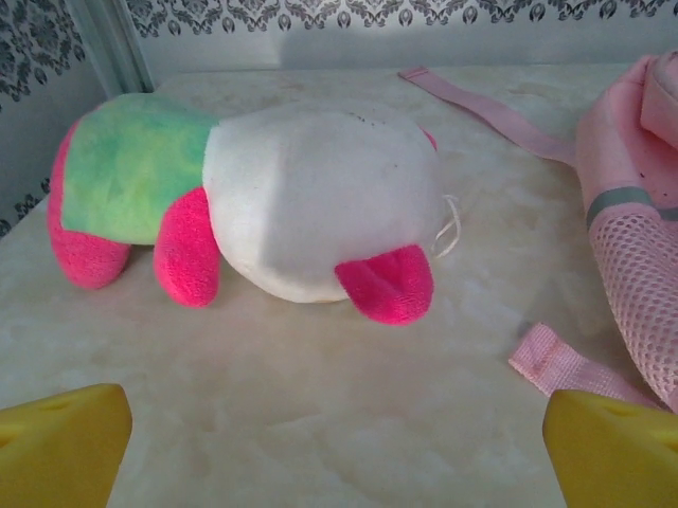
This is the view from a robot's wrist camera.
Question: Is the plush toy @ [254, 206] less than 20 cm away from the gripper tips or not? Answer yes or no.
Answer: Yes.

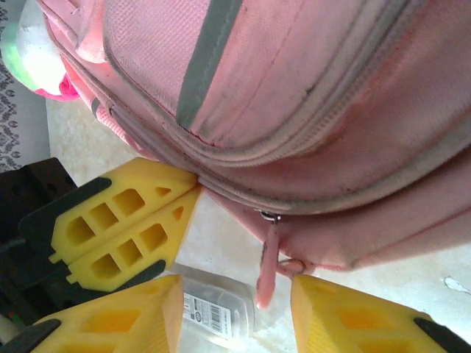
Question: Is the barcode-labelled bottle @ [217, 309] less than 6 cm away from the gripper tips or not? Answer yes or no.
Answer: No.

